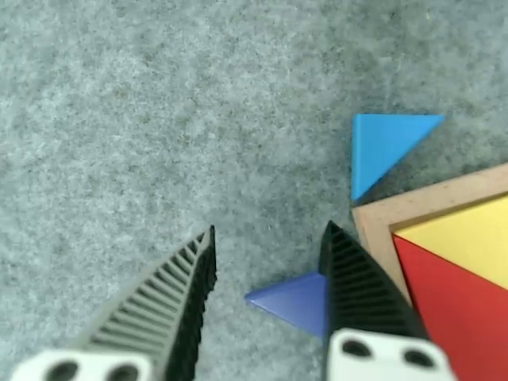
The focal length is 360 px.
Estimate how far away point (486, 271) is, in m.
0.136
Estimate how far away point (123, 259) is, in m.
0.162
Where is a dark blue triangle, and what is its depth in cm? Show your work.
Pixel: (290, 302)
Opposite edges: (282, 318), (304, 275)
Apparent span = √((304 − 282)² + (318 − 275)²) = 48 px
Actual span ≈ 2.0 cm
Distance = focal length × actual span / apparent span = 360 × 2.0 / 48 = 15.0 cm
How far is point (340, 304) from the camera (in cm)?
9.2
